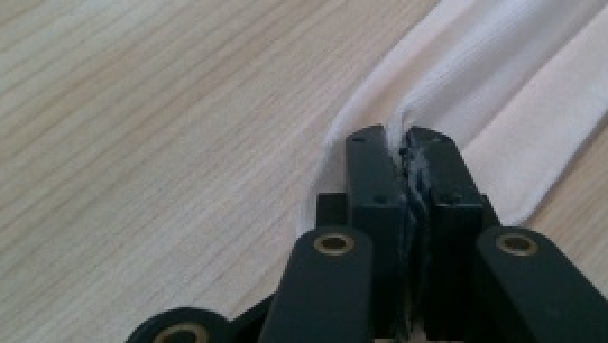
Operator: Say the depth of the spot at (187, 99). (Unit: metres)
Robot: 0.125 meters
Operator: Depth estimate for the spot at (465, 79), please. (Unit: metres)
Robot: 0.113 meters
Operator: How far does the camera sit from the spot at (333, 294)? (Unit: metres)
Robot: 0.063 meters
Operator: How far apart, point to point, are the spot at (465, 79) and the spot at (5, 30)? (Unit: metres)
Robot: 0.121 meters
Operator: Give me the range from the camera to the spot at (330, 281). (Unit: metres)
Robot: 0.065 meters
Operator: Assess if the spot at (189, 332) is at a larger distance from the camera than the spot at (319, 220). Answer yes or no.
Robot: no
